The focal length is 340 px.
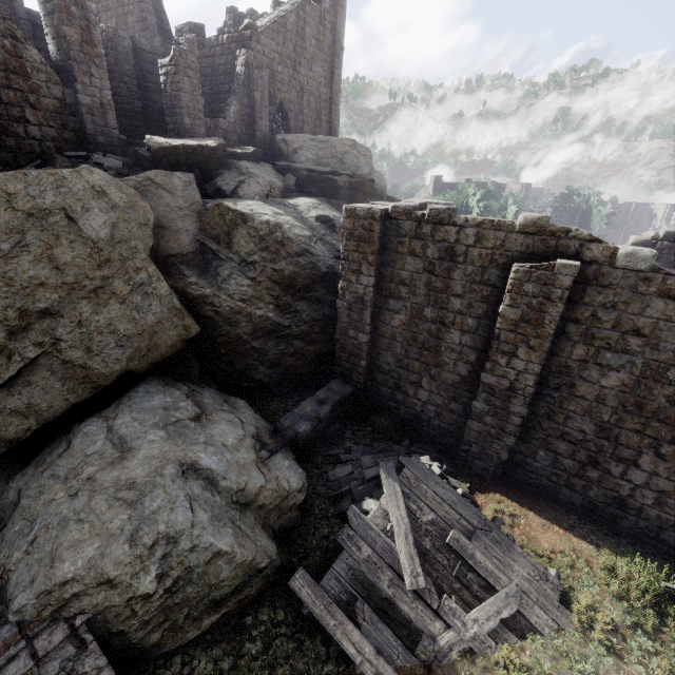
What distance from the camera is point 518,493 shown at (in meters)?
10.1

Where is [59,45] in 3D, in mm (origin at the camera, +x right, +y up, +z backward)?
(-10094, 10592, -12258)

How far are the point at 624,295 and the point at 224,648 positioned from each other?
10.7 meters

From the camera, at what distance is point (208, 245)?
12391 millimetres

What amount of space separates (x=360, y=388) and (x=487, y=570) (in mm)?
6504

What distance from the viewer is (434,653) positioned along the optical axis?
6098 mm

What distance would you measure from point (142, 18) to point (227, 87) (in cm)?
819

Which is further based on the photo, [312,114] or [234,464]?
[312,114]

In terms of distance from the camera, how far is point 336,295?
13.1 metres

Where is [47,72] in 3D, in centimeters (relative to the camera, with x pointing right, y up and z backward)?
(-1031, 945, -1202)

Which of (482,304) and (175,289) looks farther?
(175,289)

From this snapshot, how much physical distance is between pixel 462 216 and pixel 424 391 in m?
5.54

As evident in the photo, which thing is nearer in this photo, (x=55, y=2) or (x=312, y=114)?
(x=55, y=2)

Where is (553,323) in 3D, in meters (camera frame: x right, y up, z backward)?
(5.21, 0.34, -8.15)

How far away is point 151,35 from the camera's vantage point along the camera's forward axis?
22.3 metres

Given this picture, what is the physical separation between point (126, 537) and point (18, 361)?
5.55m

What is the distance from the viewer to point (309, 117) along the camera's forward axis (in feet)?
83.5

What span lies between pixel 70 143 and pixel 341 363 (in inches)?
532

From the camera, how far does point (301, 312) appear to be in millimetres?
12719

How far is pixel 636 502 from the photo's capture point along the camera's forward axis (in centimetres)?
876

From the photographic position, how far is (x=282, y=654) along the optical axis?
593 cm

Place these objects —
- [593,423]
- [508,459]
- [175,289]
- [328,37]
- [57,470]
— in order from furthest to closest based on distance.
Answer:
[328,37] > [175,289] > [508,459] > [593,423] > [57,470]

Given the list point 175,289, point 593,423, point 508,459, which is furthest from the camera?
point 175,289
